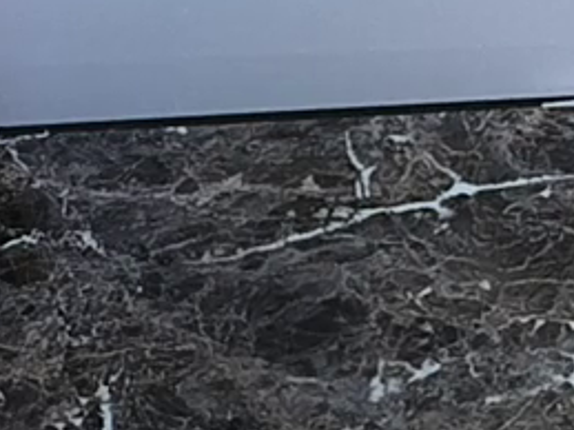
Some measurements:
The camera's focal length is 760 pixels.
**Question:** Which is further off, the spot at pixel <289, 5> or the spot at pixel <229, 289>?
**Answer:** The spot at pixel <289, 5> is further away.

**Question:** Which is further off, the spot at pixel <291, 417> or the spot at pixel <45, 182>?
**Answer:** The spot at pixel <45, 182> is further away.

**Question:** distance from camera to the spot at pixel <455, 43>?
**Answer:** 56.6 centimeters from the camera.

**Question:** Estimate depth: the spot at pixel <52, 151>.
**Answer:** Depth: 56.9 centimeters.

